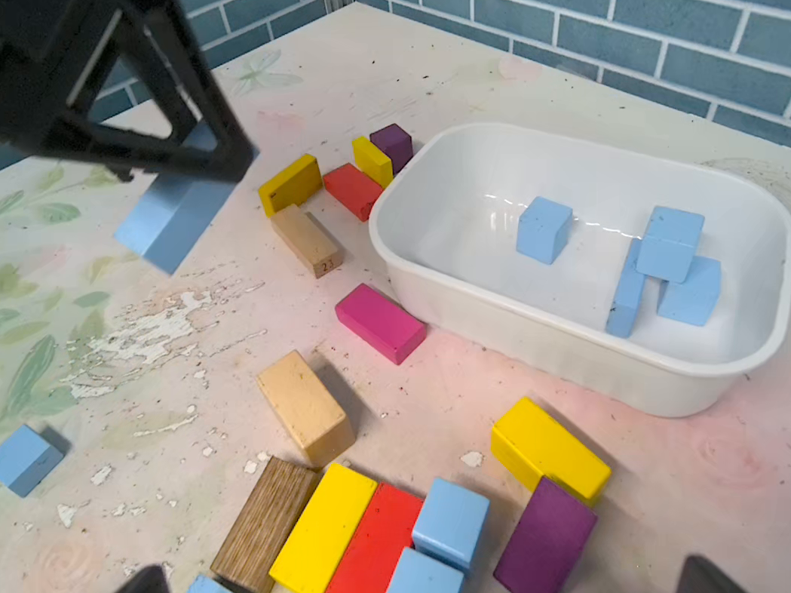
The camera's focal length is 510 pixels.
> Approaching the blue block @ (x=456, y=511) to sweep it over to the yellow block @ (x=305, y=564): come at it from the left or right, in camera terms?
right
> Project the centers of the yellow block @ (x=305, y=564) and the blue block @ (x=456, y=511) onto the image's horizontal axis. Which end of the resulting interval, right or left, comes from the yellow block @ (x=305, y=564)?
left
